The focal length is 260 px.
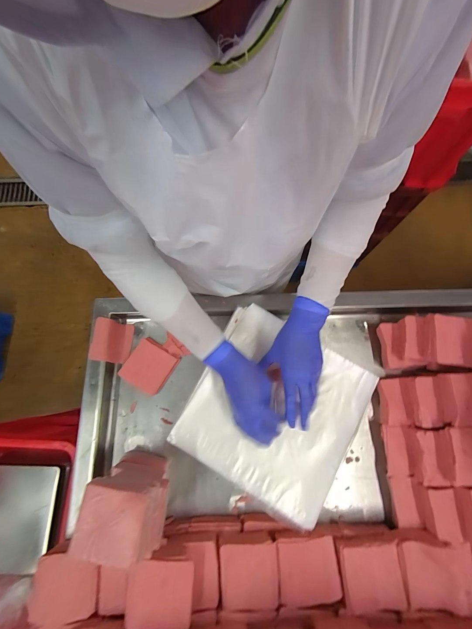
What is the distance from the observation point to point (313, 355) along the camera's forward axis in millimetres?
427

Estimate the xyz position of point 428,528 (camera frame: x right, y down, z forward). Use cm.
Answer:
(33.9, 37.8, 45.0)

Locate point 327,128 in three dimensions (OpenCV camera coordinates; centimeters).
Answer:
(6.4, -13.0, 18.1)

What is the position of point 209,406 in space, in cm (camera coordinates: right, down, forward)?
(-4.8, 17.0, 47.1)

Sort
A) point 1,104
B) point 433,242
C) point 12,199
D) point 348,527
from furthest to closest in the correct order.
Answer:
point 433,242 > point 12,199 > point 348,527 > point 1,104

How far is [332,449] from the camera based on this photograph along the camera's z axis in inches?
18.03

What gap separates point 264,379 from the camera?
16.31 inches

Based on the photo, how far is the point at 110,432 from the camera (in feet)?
1.70

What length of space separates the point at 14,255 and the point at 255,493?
67.32 inches

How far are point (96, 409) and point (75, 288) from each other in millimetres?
1443

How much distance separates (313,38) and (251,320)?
0.40 meters

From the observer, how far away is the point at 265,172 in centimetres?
22.0

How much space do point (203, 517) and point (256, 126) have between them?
600 mm

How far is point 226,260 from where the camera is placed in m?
0.31

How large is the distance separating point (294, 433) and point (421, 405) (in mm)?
240

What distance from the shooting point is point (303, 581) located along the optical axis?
41.4 centimetres

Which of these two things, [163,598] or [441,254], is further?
[441,254]

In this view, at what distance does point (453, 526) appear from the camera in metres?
0.43

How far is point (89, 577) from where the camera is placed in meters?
0.42

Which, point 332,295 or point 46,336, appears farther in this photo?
point 46,336

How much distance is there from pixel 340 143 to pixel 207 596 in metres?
0.63

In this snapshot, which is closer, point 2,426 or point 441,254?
point 2,426

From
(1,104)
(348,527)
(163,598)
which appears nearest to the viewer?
(1,104)
